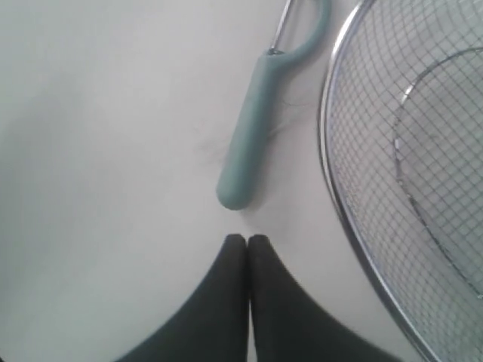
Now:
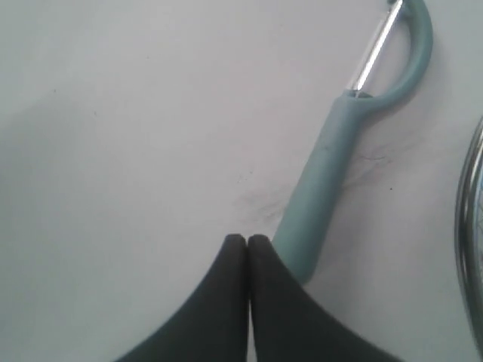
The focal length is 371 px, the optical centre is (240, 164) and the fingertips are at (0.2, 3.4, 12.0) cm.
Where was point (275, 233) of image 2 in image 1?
[221, 173]
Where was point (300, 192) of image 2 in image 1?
[235, 135]
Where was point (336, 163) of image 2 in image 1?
[259, 109]
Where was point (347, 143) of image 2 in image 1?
[267, 93]
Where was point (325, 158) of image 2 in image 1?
[251, 108]
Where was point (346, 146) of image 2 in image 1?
[266, 95]
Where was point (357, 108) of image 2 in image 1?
[272, 64]
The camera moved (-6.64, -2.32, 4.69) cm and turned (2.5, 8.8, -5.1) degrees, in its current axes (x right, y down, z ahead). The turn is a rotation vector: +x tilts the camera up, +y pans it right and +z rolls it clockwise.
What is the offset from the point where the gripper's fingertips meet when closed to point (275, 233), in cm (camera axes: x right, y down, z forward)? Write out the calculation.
In image 1: (221, 173)
Lens distortion: small
Corrected for the turn = (221, 173) rotated by (-2.5, -8.8, 5.1) degrees = (161, 185)
Shift in x = 161 − 275 = -114 px
Pixels from centre = 161 − 240 = -79 px
Depth = (focal length × move right − pixels from centre × move ahead) ÷ shift = (371 × (-6.64) − (-79) × 4.69) ÷ (-114) = (-2463.44 − (-370.51)) ÷ (-114) = -2092.93 ÷ (-114) = 18.4 cm
Right of the camera = (x − centre x) × depth ÷ focal length = (275 − 240) × 18.4 ÷ 371 = 1.7 cm
Down from the camera = (y − centre y) × depth ÷ focal length = (233 − 164) × 18.4 ÷ 371 = 3.4 cm
From the fingertips = (right, down, depth) − fingertips = (1.7, 3.4, 18.4) − (0.2, 3.4, 12.0) = (1.5, 0.0, 6.4) cm
Would closing now pinch that exact spot? no
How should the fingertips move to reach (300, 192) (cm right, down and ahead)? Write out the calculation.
In image 1: (235, 135)
Lens distortion: small
Corrected for the turn = (235, 135) rotated by (-2.5, -8.8, 5.1) degrees = (180, 148)
Shift in x = 180 − 300 = -120 px
Pixels from centre = 180 − 240 = -60 px
Depth = (focal length × move right − pixels from centre × move ahead) ÷ shift = (371 × (-6.64) − (-60) × 4.69) ÷ (-120) = (-2463.44 − (-281.4)) ÷ (-120) = -2182.04 ÷ (-120) = 18.2 cm
Right of the camera = (x − centre x) × depth ÷ focal length = (300 − 240) × 18.2 ÷ 371 = 2.9 cm
Down from the camera = (y − centre y) × depth ÷ focal length = (192 − 164) × 18.2 ÷ 371 = 1.4 cm
From the fingertips = (right, down, depth) − fingertips = (2.9, 1.4, 18.2) − (0.2, 3.4, 12.0) = (2.7, -2.0, 6.2) cm
Would closing now pinch that exact spot? no
